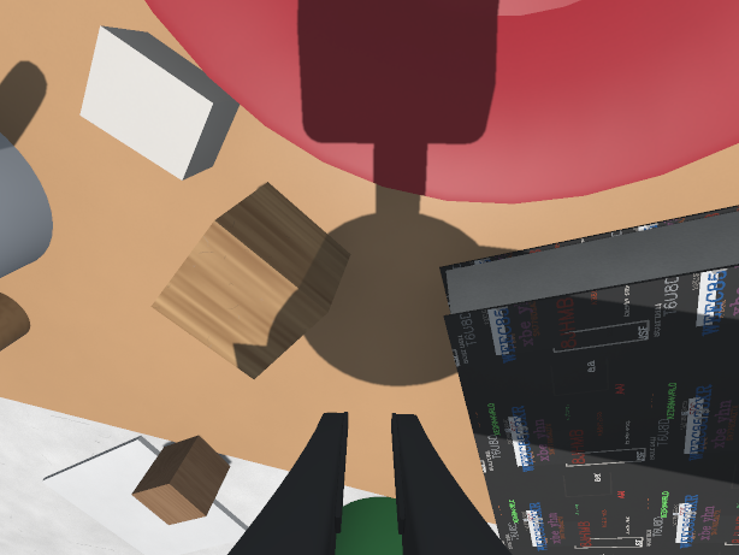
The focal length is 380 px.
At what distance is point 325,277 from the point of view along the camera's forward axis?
11.6 centimetres

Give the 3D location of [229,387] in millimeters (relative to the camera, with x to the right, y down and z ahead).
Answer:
(-67, 52, 180)

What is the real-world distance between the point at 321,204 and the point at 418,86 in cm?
4.9

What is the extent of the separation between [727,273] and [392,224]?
3.52 inches

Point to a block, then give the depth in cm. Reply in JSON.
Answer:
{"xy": [157, 101], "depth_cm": 10.2}

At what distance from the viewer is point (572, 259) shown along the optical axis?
118 mm

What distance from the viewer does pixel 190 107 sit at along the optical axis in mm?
102

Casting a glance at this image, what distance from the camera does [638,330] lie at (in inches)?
4.05

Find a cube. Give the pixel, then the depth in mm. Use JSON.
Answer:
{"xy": [255, 281], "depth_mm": 103}

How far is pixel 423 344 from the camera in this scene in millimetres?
154

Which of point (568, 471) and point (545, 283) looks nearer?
point (545, 283)

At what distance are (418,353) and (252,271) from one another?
0.269ft

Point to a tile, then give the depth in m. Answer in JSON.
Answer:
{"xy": [129, 519], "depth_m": 0.253}

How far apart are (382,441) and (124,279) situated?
0.136m

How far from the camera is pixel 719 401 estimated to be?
4.36 inches

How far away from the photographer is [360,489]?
0.205 m

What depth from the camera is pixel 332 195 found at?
0.128 metres

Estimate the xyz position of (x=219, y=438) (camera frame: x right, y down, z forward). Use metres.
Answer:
(-0.079, 0.085, 0.200)

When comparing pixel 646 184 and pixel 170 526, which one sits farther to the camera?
pixel 170 526
